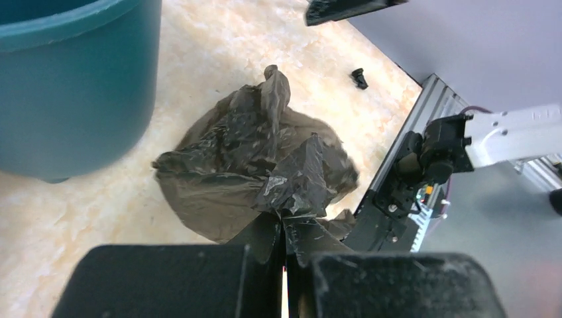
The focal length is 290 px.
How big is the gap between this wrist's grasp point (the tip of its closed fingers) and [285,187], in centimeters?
3.7

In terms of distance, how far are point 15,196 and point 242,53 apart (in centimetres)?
38.0

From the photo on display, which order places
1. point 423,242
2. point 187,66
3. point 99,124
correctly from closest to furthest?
point 99,124 < point 187,66 < point 423,242

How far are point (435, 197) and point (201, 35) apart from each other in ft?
1.73

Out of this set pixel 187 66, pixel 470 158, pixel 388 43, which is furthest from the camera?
pixel 388 43

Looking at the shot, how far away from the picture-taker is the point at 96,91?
20.6 cm

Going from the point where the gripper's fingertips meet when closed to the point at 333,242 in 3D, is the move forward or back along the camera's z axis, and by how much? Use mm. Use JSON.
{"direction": "back", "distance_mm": 65}

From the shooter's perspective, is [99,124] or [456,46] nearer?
[99,124]

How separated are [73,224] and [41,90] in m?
0.23

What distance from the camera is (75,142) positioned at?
255 mm

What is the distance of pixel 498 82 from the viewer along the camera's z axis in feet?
2.10

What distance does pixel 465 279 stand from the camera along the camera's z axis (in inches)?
1.24

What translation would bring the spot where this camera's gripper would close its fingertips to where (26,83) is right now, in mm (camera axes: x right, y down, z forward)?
(-145, -62, 9)

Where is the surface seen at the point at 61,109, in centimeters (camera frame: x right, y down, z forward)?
(-15.7, -3.5, 19.8)

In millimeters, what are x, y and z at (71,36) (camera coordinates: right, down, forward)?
(-107, -61, 141)

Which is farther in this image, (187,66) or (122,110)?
(187,66)

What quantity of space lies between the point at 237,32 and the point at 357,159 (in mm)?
322

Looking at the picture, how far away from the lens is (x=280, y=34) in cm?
56.7

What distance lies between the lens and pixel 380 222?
0.49 meters

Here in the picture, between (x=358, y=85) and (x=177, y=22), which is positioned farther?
(x=358, y=85)

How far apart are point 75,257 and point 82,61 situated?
25.7 centimetres

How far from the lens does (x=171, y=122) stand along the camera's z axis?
1.383 ft

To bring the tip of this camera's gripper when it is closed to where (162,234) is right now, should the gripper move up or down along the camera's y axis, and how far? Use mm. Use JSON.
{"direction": "down", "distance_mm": 78}

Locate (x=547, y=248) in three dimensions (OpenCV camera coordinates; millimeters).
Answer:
(573, 195, 620)

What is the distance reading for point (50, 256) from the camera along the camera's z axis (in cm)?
31.5

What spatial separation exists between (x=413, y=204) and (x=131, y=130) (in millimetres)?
469

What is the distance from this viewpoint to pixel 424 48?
2.230 ft
